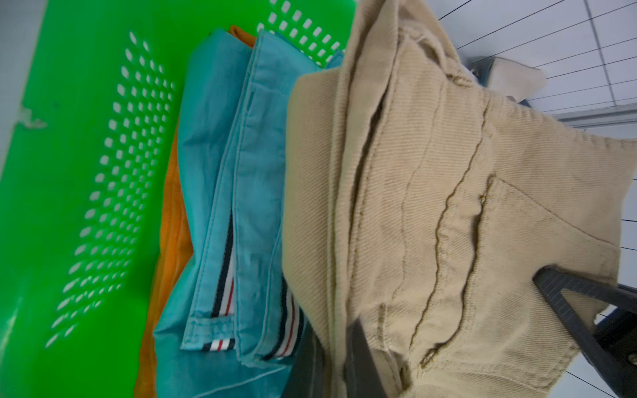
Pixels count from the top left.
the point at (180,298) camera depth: 134 millimeters
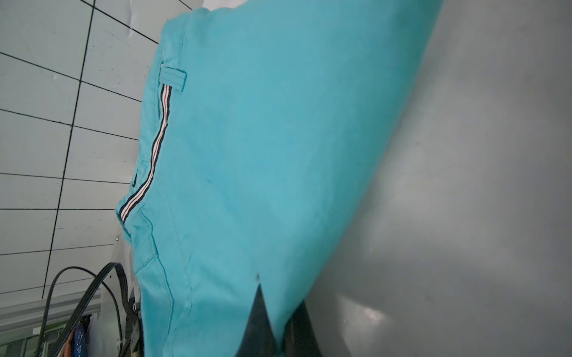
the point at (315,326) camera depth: 95 millimeters
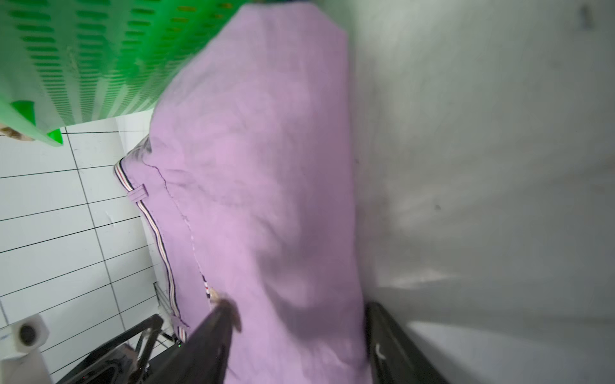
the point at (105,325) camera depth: 557 millimeters
